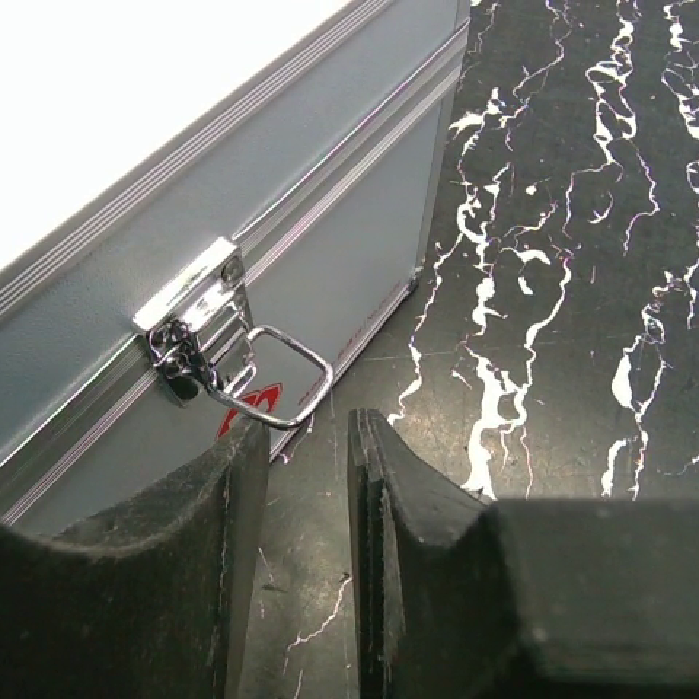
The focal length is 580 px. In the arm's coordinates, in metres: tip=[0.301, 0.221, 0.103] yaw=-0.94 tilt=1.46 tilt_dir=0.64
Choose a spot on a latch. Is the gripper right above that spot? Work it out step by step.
Latch: pixel (197, 328)
Spot straight below the gripper: (323, 520)
Gap right in the picture: about -0.021 m
Gap up in the picture: about 0.005 m
Picture right, in the arm's axes = (cos(yaw), sin(yaw)) = (cos(-0.94), sin(-0.94)) = (0.590, -0.808)
Picture up, in the arm's axes = (-sin(yaw), cos(yaw)) = (0.808, 0.590)
Move = gap right * picture right + gap up * picture up = -0.021 * (0.590, -0.808) + 0.005 * (0.808, 0.590) = (-0.008, 0.020) m
New position = tip + move = (0.301, 0.221) + (-0.008, 0.020) = (0.293, 0.241) m
Distance to move = sqrt((-0.008)^2 + 0.020^2) = 0.022 m
Lined up (within 0.02 m)? 0.022 >= 0.02, so no
